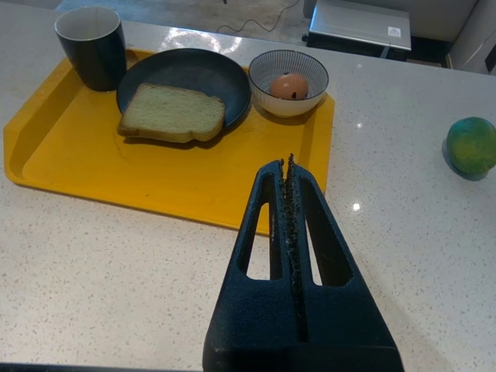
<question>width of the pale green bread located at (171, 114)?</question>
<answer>It's about 5.3 inches across.</answer>
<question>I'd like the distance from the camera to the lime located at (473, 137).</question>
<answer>Roughly 18.0 inches.</answer>
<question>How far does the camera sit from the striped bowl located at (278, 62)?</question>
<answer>The striped bowl located at (278, 62) sits about 21.3 inches away.</answer>
